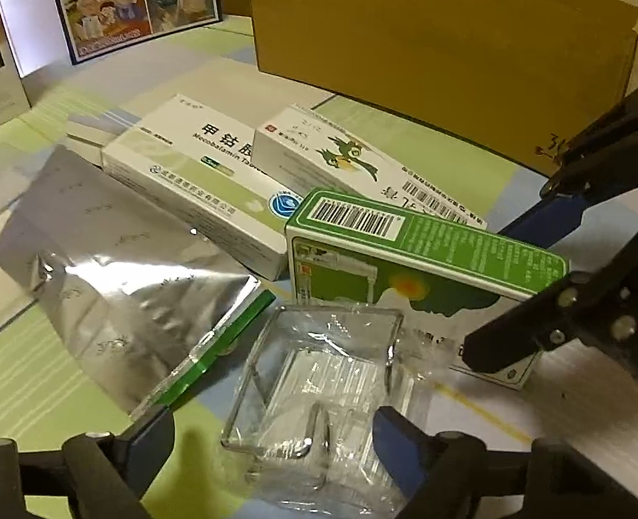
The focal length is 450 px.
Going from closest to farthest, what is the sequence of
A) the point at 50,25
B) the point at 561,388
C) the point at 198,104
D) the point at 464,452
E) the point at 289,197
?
1. the point at 464,452
2. the point at 561,388
3. the point at 289,197
4. the point at 198,104
5. the point at 50,25

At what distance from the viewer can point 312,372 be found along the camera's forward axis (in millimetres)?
169

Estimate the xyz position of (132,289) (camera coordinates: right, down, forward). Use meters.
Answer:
(-0.078, 0.011, 0.177)

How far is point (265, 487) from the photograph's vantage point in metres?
0.149

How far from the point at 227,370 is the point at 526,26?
270 mm

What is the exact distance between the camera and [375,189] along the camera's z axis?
0.214 metres

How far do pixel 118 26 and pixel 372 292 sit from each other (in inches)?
21.59

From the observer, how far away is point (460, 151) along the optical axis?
0.322 m

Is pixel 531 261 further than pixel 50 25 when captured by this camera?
No

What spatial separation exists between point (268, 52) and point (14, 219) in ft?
0.959

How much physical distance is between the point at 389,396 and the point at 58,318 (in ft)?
0.477

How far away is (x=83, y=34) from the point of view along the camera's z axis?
0.487m

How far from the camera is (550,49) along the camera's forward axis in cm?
23.9

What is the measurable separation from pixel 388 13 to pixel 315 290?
23.4 cm

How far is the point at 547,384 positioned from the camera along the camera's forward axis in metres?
0.181

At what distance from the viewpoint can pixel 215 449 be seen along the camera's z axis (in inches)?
6.42

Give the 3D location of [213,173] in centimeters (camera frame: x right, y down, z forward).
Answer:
(-5.5, -4.6, 23.0)

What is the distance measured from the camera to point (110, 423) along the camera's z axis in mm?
170

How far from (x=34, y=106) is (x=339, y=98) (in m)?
0.344

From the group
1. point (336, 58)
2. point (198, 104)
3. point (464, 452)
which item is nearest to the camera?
point (464, 452)

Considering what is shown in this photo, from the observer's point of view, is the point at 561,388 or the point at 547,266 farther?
the point at 561,388

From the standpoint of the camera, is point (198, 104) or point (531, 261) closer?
point (531, 261)

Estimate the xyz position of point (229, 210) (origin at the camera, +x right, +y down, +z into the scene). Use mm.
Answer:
(-44, -25, 219)
